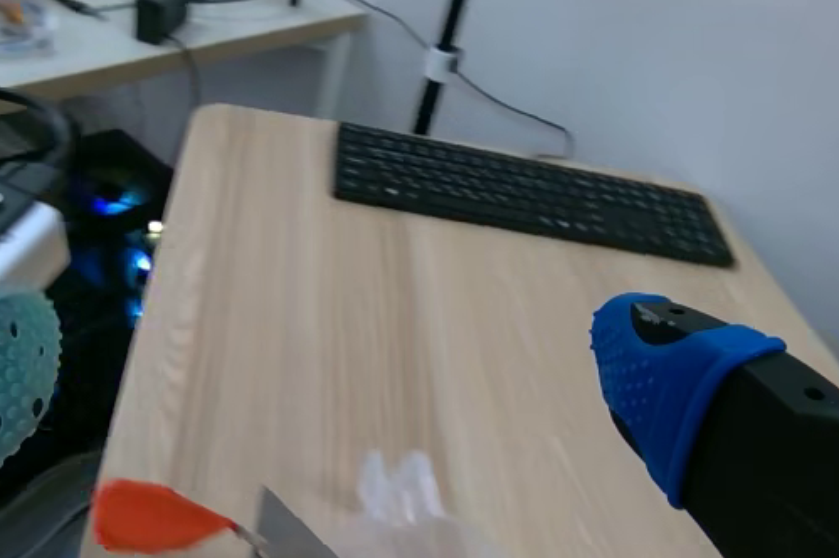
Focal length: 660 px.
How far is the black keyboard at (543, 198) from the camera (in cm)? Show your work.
Actual span: about 40.8 cm
Endpoints: (337, 160), (721, 231)
Span in pixels = sqrt((721 - 337)^2 + (231 - 160)^2) = 391 px
Distance from the camera = focal length * actual span / span in pixels = 660 * 40.8 / 391 = 68.9 cm
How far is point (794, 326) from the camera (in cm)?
61.2
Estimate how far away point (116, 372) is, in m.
1.13
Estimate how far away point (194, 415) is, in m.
0.40
